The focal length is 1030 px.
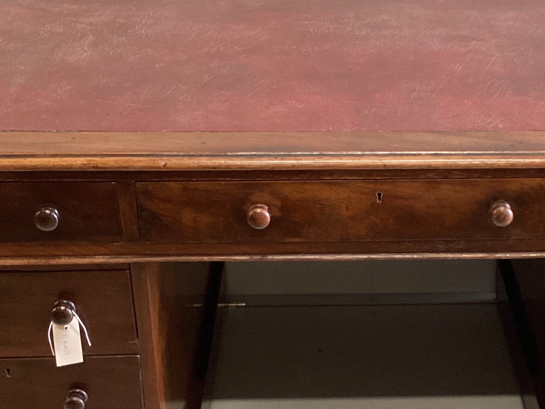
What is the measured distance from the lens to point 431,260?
7.85 feet

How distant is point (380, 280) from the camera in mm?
2401

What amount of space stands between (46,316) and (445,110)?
64 centimetres

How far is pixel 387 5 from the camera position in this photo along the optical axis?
74.7 inches

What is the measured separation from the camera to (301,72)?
1603 millimetres

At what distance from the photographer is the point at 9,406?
1582 millimetres

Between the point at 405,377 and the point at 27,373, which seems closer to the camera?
the point at 27,373

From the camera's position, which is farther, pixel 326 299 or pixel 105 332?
pixel 326 299

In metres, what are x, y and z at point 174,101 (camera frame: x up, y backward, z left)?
(0.15, -1.51, 0.14)

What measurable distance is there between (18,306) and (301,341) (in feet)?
2.94

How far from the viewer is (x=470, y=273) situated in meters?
2.37

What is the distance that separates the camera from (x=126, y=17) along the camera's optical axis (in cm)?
186

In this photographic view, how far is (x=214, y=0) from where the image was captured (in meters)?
1.95

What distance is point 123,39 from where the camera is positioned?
1.75 meters

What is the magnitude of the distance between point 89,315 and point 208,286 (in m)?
0.67

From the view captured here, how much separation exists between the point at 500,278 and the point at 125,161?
1247 mm

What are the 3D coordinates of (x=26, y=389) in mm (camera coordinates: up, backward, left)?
(-273, -1569, 360)

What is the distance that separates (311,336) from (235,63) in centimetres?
85

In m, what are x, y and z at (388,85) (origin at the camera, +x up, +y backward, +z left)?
(0.18, -1.55, -0.18)

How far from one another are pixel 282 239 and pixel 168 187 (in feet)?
0.56

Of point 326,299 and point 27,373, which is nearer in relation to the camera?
point 27,373
